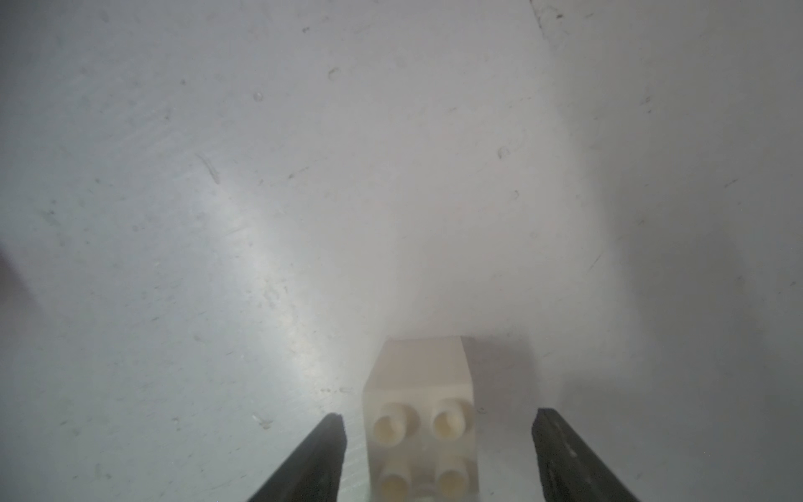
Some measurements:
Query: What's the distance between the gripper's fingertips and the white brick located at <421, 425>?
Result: Around 1.7 cm
